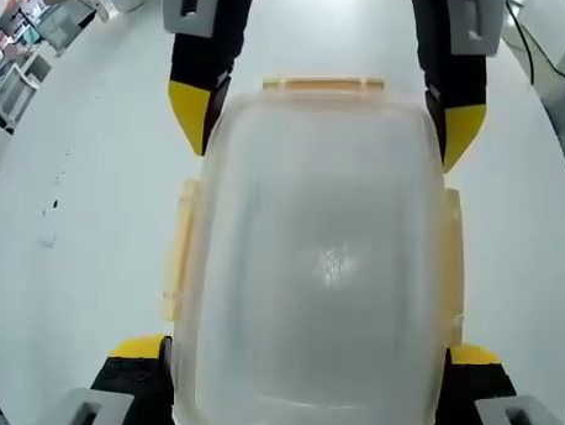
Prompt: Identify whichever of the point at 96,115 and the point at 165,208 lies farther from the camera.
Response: point at 96,115

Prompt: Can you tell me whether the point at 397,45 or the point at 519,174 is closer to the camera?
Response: point at 519,174

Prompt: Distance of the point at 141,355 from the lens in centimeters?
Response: 7.8

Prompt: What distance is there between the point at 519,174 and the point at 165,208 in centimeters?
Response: 29.8

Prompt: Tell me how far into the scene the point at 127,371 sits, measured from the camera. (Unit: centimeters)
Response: 6.6

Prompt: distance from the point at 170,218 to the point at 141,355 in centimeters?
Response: 13.3

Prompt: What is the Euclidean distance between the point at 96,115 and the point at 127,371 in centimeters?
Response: 35.9

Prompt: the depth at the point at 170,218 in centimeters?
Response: 19.6

